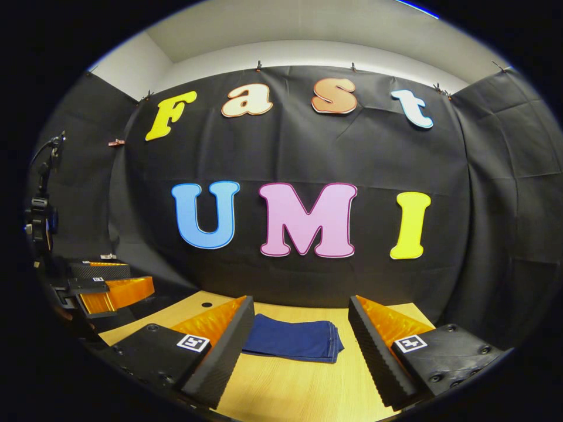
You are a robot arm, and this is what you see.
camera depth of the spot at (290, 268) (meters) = 0.704
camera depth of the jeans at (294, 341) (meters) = 0.493
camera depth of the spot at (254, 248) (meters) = 0.720
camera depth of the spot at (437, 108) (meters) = 0.558
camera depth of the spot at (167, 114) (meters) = 0.762
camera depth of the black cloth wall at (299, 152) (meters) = 0.673
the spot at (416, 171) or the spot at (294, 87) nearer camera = spot at (416, 171)
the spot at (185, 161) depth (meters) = 0.741
